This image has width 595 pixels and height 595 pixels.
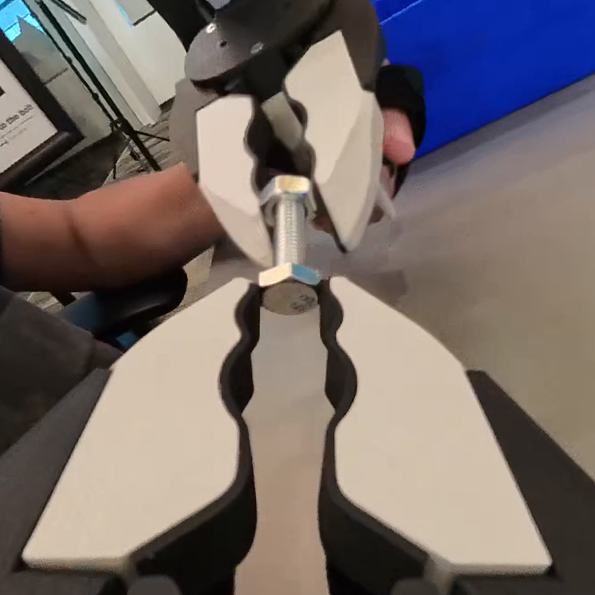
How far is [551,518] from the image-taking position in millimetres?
67

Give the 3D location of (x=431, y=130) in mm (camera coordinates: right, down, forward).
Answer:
(100, -123, 386)

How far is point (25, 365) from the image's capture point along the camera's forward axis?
319 mm

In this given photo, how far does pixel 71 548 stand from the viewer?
0.202ft

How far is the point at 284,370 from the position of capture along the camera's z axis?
290 mm

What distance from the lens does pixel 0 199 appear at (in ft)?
1.411

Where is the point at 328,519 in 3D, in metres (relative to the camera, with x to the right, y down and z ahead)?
(0.005, 0.033, 0.073)

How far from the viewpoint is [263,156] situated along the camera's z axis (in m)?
0.205

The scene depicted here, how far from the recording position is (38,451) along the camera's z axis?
7.5cm

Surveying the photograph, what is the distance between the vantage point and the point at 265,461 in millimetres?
246

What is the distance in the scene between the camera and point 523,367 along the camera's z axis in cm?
21.8
